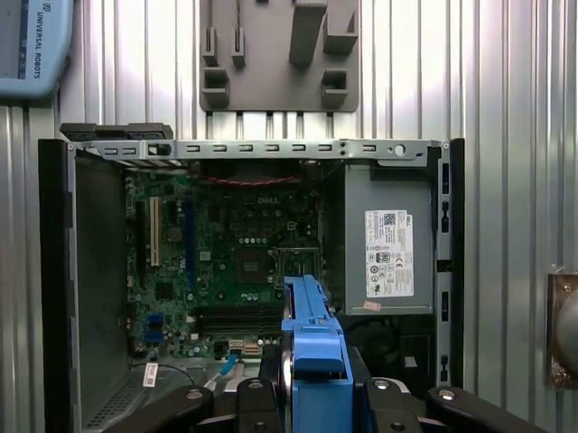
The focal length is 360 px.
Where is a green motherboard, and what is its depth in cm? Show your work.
Position in the image: (215, 247)
Edge pixels: (127, 265), (321, 265)
Size in pixels = 321 - 127 = 194 px
Actual size ≈ 24.5 cm
Depth = focal length · actual size / size in pixels = 360 · 24.5 / 194 = 45.5 cm
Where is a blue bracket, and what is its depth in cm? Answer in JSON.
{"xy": [321, 401], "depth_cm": 11.7}
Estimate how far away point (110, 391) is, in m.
0.398
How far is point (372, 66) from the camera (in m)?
0.477
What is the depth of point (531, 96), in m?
0.484
